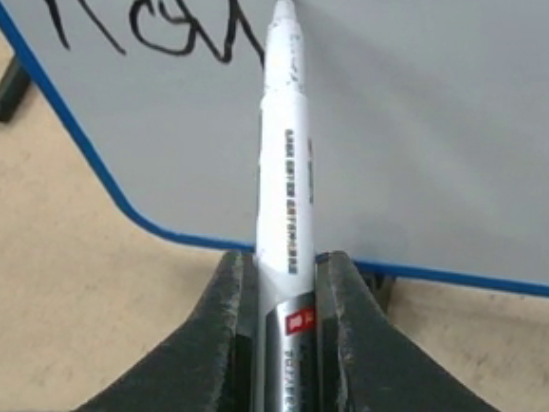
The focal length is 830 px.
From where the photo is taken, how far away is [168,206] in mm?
281

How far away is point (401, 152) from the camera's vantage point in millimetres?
216

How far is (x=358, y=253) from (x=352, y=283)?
137 millimetres

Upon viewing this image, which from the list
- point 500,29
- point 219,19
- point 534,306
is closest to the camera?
point 500,29

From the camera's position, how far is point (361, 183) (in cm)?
23.3

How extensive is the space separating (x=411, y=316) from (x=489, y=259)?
44mm

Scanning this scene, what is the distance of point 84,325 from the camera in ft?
1.054

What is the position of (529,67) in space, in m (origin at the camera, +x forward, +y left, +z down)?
(0.177, -0.056, -0.030)

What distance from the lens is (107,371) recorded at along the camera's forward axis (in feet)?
1.017

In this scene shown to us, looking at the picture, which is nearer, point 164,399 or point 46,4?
point 164,399

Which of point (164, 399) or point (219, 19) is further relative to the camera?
point (219, 19)

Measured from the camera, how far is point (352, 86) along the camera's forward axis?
201 mm

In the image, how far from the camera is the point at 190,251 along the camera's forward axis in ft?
1.039

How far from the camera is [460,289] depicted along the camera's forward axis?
0.899 feet

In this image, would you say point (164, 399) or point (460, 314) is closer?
point (164, 399)

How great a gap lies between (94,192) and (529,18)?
0.219 metres

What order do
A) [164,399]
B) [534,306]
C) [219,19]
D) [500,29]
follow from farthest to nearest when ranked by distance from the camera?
[534,306] > [219,19] > [500,29] > [164,399]

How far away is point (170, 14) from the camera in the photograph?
0.668 ft

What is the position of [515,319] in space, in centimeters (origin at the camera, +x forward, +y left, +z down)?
(26.4, -7.8, 3.7)

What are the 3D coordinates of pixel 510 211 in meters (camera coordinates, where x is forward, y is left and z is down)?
(0.221, -0.064, 0.001)

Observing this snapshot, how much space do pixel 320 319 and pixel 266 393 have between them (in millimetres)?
17

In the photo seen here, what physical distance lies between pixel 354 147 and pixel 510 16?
0.064 m

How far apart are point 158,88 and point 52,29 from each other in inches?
1.28
